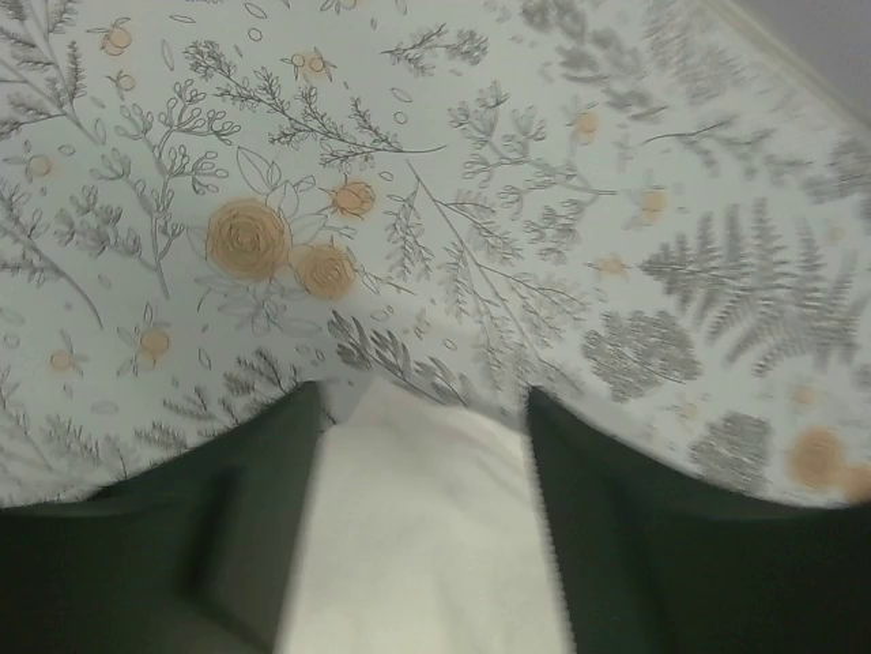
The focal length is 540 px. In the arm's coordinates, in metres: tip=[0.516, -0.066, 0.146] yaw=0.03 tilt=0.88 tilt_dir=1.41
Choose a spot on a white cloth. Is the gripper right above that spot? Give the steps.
White cloth: at (425, 557)
Spot straight below the gripper: (368, 363)
Offset right in the image ~ 0.031 m
Offset up in the image ~ -0.105 m
Image right, in the arm's axes = (cos(yaw), sin(yaw)) = (cos(0.03), sin(0.03)) = (1.000, 0.030)
Image up, in the arm's axes = (-sin(yaw), cos(yaw)) = (-0.030, 1.000)
Move = offset right * image right + offset up * image up = 0.031 * (1.000, 0.030) + (-0.105) * (-0.030, 1.000) = (0.034, -0.104) m
New position = tip + move = (0.516, -0.066) + (0.034, -0.104) = (0.550, -0.170) m
Length of the move = sqrt(0.034**2 + (-0.104)**2) = 0.109 m
Lined up (within 0.02 m)? 0.109 >= 0.02, so no
